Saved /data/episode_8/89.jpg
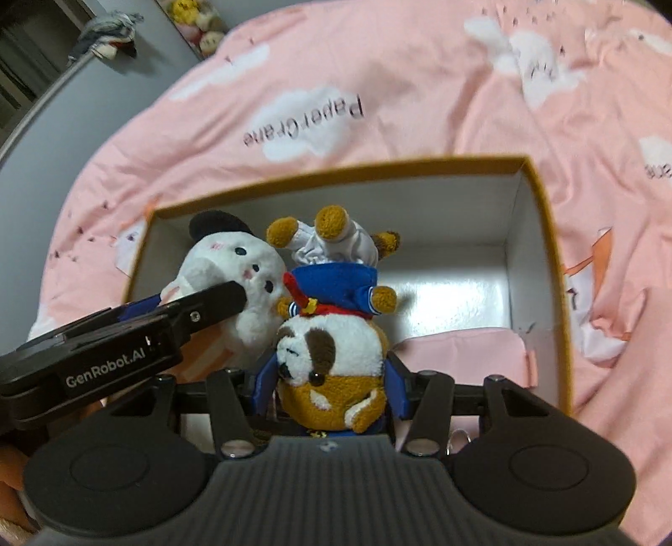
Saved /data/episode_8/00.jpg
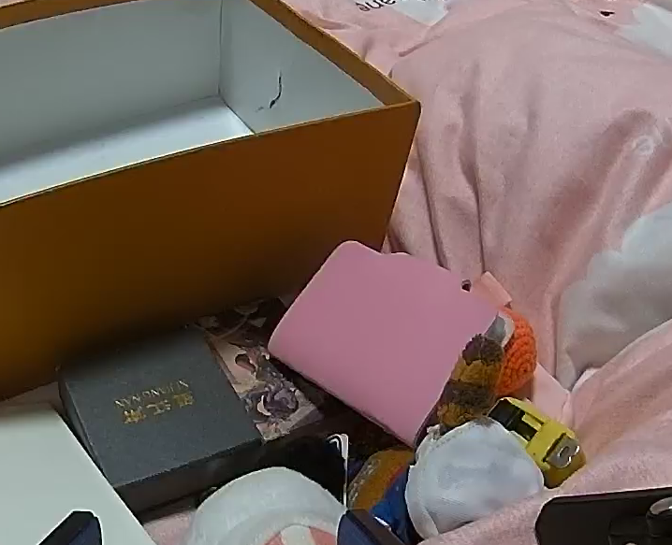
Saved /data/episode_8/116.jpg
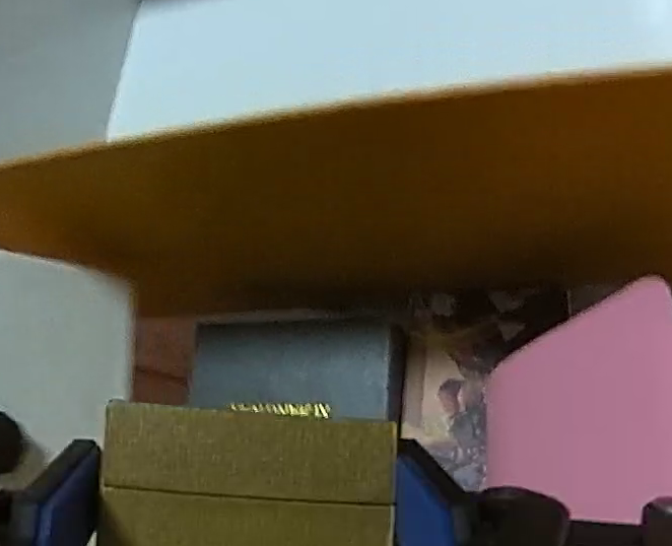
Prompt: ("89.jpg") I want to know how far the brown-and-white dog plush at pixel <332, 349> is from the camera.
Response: About 12.9 cm

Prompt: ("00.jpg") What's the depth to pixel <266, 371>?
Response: About 34.6 cm

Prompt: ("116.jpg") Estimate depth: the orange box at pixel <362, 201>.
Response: About 21.6 cm

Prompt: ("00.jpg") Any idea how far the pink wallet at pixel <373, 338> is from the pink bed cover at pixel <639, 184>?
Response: About 17.5 cm

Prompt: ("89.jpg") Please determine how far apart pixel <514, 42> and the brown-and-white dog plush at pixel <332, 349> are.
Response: About 45.1 cm

